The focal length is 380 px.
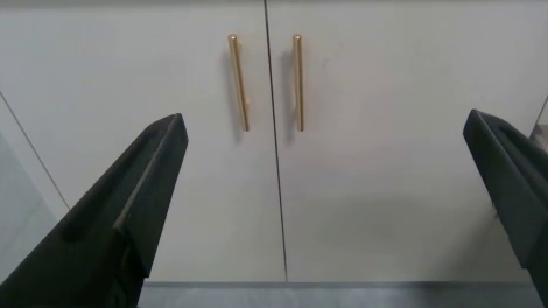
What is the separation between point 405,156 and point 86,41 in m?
0.502

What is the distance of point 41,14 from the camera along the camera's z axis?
0.503 metres

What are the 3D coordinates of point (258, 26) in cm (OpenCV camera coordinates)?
(-2.1, -16.5, 48.9)

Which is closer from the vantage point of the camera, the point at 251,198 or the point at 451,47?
the point at 451,47

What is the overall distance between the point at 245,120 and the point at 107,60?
0.206 m

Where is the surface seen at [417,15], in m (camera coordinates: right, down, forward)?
(0.181, -0.174, 0.465)

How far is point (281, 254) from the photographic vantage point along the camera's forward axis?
2.695 ft

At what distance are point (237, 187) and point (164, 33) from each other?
294 millimetres

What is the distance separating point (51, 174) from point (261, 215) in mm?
379

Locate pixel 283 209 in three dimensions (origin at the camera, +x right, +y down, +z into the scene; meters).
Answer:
(0.018, 0.103, 0.723)

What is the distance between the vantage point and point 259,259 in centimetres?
83.5

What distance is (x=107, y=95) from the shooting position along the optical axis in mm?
578

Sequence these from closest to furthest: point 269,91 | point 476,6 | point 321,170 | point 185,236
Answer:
1. point 476,6
2. point 269,91
3. point 321,170
4. point 185,236

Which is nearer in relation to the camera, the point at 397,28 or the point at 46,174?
the point at 397,28

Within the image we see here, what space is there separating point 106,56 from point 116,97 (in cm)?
6.7

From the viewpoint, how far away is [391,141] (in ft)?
1.973

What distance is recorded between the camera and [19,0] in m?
0.494

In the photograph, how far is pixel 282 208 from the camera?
72.1 centimetres

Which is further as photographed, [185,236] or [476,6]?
[185,236]

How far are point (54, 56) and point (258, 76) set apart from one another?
0.283 metres

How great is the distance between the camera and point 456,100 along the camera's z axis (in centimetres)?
54.5

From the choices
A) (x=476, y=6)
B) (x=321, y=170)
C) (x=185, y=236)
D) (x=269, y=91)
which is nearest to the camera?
(x=476, y=6)

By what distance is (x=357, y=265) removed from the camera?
834 mm
